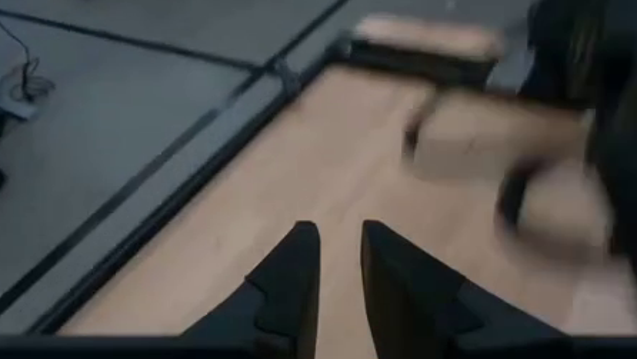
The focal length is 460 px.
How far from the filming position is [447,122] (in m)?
0.699

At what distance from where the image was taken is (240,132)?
0.729 meters

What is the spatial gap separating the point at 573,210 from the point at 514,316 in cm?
55.7

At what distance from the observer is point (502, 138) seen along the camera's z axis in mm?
655

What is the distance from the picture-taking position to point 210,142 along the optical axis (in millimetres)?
1953

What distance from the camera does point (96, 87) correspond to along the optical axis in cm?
244.0

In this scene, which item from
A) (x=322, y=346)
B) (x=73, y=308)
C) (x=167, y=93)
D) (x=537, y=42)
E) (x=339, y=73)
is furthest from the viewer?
(x=167, y=93)

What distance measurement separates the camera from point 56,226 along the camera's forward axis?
5.692 feet

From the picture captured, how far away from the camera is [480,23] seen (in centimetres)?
230.9

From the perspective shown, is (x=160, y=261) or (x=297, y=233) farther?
(x=160, y=261)

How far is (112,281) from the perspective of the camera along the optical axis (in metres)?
0.578

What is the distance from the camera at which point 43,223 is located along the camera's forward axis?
175.9 centimetres

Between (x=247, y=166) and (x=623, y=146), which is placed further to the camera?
(x=247, y=166)

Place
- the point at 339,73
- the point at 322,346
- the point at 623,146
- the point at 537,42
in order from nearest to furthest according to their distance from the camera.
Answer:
1. the point at 623,146
2. the point at 322,346
3. the point at 537,42
4. the point at 339,73

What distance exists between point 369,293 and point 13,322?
171.5cm

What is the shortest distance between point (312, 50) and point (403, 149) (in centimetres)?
181.1

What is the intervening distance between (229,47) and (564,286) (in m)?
2.330

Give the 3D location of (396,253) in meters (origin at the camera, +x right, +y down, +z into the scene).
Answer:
(0.015, 0.014, 0.088)

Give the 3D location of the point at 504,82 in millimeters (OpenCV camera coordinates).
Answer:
(284, -149, 710)

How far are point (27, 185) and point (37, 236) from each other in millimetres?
355

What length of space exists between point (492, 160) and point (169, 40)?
2487 mm

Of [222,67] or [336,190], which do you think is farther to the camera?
[222,67]

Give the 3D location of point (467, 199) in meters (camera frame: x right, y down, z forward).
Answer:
(0.186, 0.025, 0.586)
